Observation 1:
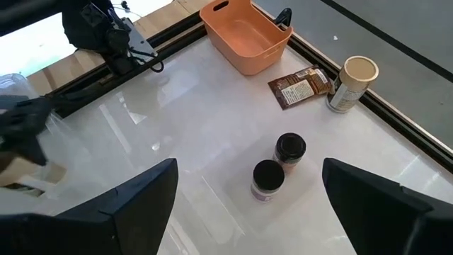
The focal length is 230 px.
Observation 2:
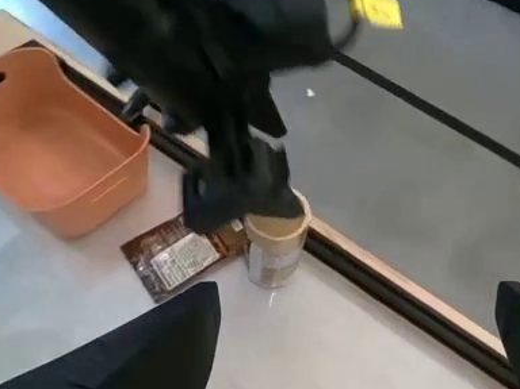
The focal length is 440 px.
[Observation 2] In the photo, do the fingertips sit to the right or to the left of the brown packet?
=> right
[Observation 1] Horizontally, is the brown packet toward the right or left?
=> right
